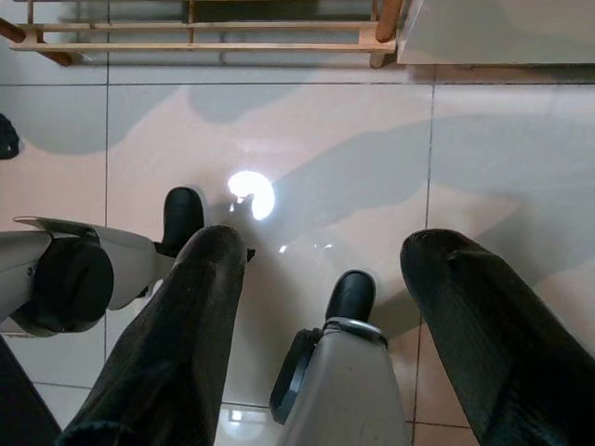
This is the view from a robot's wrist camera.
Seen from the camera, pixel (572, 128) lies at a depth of 59.3 centimeters.
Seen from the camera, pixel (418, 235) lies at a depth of 10.0 centimeters.
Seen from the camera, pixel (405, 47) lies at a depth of 51.2 centimeters.
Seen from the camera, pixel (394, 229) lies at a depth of 63.0 centimeters.
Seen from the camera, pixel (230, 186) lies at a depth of 66.2 centimeters.
